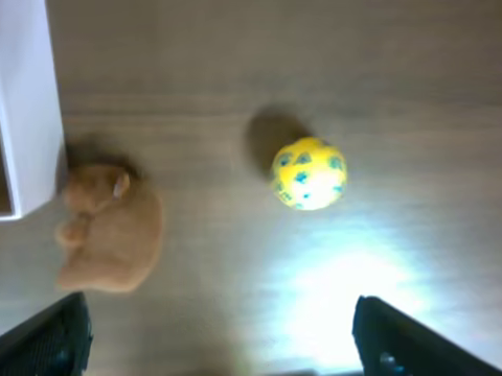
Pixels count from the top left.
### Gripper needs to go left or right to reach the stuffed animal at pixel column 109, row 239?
left

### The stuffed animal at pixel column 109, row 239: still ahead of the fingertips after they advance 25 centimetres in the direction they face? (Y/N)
N

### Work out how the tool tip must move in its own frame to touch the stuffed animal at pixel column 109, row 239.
left: 9.4 centimetres, down: 8.0 centimetres, forward: 15.6 centimetres

